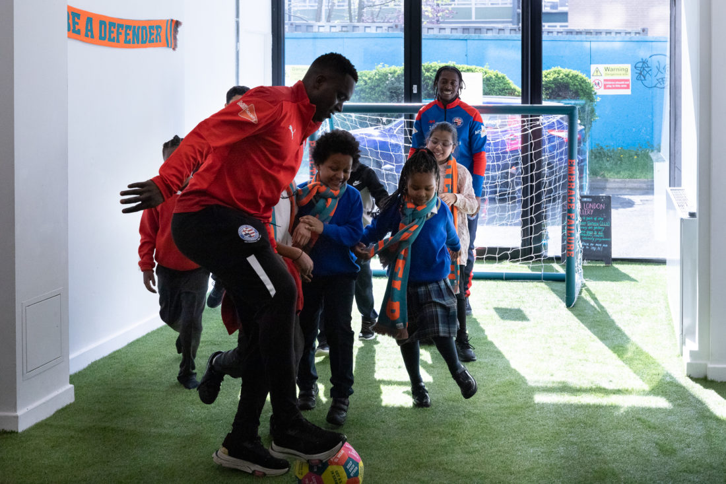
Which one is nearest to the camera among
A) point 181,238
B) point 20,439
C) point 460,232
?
point 181,238

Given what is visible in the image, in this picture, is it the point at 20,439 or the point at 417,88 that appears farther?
the point at 417,88

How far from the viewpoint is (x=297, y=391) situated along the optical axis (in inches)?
130

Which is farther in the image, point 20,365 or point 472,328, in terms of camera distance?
point 472,328

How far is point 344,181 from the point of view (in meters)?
2.99

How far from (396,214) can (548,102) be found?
13.8 ft

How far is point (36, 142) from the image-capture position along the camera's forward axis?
2.88 metres

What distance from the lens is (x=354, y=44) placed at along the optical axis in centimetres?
692

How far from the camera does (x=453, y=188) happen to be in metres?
3.75

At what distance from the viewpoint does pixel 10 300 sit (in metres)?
2.79

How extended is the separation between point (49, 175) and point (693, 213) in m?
2.90

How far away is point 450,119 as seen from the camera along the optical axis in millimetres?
4367

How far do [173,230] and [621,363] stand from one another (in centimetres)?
246

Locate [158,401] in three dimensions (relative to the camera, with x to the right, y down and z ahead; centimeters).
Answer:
(-88, 69, 318)

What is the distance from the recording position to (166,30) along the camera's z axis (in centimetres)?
459

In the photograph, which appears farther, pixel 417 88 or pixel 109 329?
pixel 417 88

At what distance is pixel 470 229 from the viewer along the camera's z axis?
4.44 m

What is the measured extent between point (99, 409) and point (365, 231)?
134cm

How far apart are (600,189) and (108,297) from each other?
4.67 m

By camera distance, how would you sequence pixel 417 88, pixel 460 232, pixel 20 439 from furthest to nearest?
1. pixel 417 88
2. pixel 460 232
3. pixel 20 439

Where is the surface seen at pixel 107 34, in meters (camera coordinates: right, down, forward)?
(-1.37, -1.12, 3.96)

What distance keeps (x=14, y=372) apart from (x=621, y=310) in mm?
3719

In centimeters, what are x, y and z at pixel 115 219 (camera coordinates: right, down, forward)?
(-138, -13, 411)
